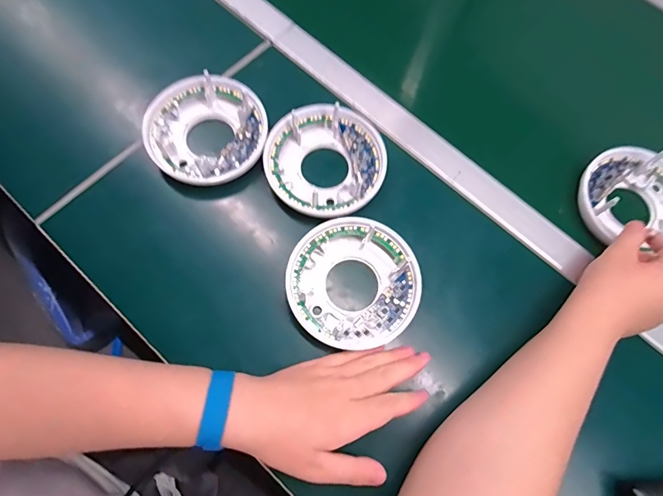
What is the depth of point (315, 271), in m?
0.405
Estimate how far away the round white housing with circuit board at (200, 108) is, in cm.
45.7
